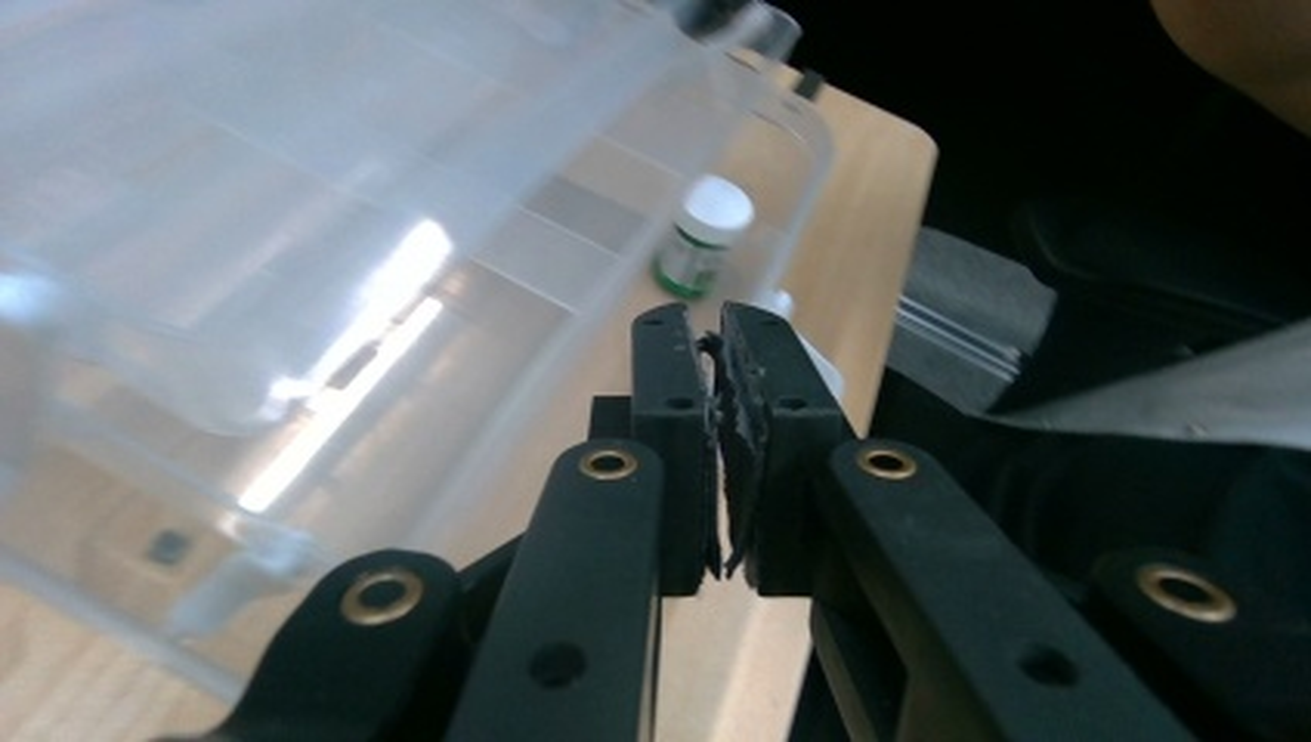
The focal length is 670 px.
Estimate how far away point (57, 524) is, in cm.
24.0
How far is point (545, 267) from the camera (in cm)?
36.8
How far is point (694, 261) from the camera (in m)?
0.358
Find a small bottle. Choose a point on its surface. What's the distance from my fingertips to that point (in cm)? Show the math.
Where the fingertips would meet: at (684, 342), depth ≈ 10.8 cm
Small bottle: at (715, 211), depth ≈ 33.8 cm
Forward = object depth − fingertip depth = 33.8 − 10.8 = 23.0 cm
Right of the fingertips ≈ 2.6 cm
Down from the fingertips ≈ -7.6 cm
Straight-line distance = √(forward² + right² + down²) = √(23.0² + 2.6² + (-7.6)²) = 24.4 cm
